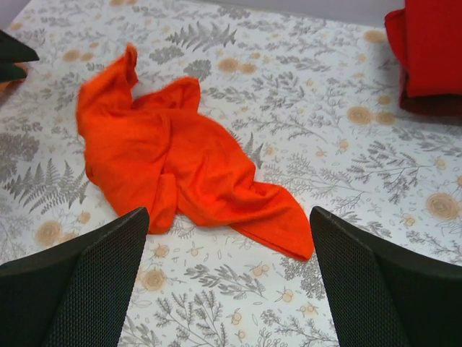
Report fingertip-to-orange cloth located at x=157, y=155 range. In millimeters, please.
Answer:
312
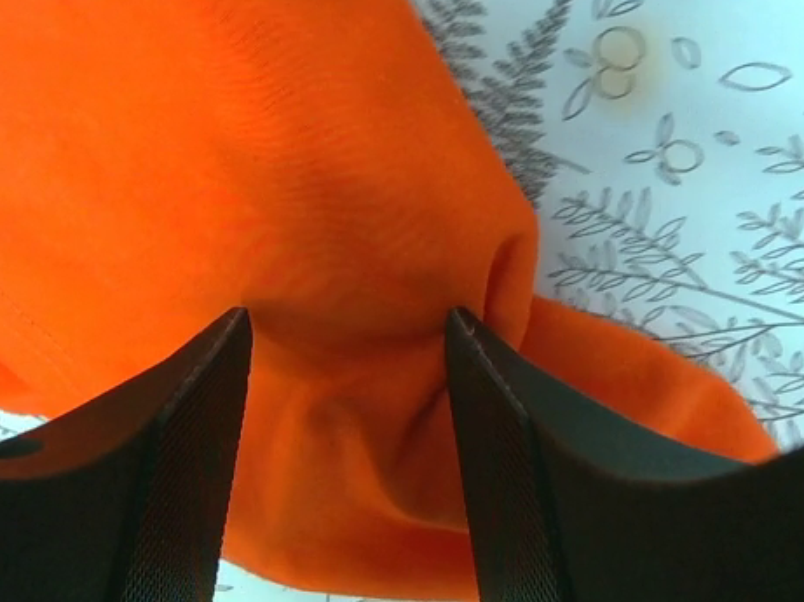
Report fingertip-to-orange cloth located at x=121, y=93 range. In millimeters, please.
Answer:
77
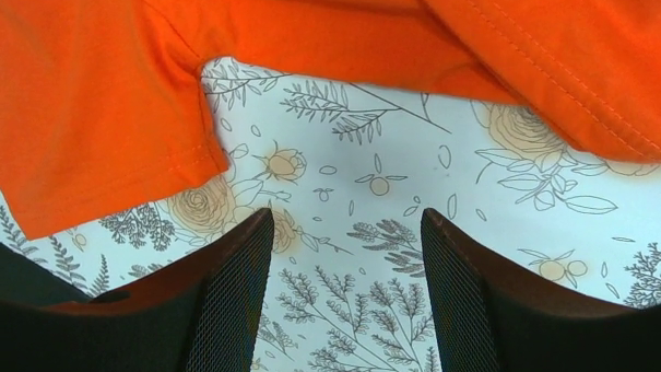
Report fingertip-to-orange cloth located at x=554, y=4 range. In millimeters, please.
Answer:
102
